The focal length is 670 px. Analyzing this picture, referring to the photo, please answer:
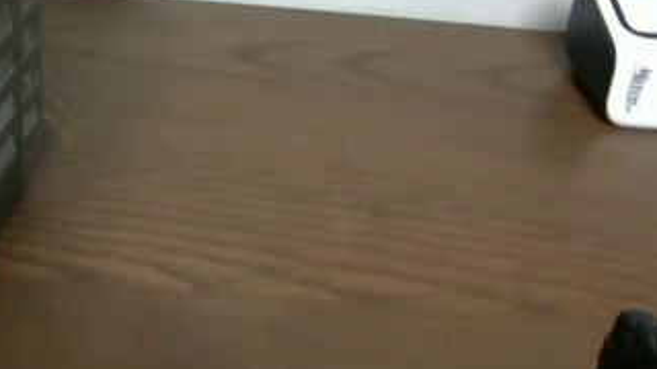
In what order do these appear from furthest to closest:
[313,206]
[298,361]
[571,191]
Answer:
[571,191], [313,206], [298,361]

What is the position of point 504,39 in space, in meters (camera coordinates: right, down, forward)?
(0.155, -0.129, 0.595)

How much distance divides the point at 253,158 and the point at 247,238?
7.1 cm

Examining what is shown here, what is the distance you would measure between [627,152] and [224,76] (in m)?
0.29

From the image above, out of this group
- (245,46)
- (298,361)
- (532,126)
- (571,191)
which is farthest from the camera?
(245,46)

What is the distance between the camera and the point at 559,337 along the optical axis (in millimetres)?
333

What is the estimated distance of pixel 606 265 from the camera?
377 millimetres

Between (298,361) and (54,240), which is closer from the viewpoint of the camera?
(298,361)

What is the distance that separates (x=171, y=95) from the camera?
0.46 meters

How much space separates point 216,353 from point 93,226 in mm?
104

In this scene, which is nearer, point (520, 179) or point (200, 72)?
point (520, 179)

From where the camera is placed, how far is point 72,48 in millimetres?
494

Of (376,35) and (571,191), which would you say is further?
(376,35)

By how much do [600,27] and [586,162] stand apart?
10.6 centimetres

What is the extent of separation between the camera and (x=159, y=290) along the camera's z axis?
323mm

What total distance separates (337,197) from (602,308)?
148 mm

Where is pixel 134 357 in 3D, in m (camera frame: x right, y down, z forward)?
(-0.085, 0.075, 0.293)

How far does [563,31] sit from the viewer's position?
2.040 ft

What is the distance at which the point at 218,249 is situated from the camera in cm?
35.0

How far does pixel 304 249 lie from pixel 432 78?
0.22m

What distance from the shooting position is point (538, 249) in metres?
0.38

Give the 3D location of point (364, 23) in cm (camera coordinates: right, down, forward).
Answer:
(3.1, -14.3, 58.6)

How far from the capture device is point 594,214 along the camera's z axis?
0.41 metres
